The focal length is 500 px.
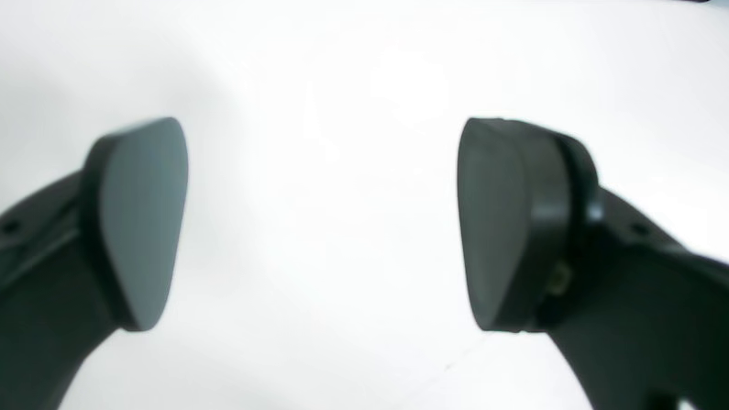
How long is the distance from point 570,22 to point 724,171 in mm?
108

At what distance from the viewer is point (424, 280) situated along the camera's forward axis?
0.774 ft

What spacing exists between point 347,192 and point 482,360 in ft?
0.322

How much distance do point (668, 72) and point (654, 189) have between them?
0.212 feet

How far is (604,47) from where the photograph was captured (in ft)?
0.872

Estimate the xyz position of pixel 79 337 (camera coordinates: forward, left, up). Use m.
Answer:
(0.080, 0.047, -0.022)

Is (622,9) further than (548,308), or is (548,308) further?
(622,9)

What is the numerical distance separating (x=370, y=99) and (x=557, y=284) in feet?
0.584

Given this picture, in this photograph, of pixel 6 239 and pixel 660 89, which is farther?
pixel 660 89

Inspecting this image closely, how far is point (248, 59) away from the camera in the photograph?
0.803ft

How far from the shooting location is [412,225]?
24.0 cm

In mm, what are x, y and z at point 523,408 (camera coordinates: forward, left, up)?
(231, -70, -90)

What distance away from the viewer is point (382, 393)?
22.6 centimetres

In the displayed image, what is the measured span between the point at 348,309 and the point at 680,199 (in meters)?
0.173

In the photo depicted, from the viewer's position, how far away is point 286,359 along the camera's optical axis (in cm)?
22.4

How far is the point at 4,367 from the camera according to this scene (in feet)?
0.216

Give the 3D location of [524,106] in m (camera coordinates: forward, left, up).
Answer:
(0.255, -0.081, 0.050)

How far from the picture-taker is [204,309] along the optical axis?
22.4 centimetres

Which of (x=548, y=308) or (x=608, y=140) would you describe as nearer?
(x=548, y=308)

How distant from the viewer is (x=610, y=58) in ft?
0.869

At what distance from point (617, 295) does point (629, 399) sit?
0.015 meters
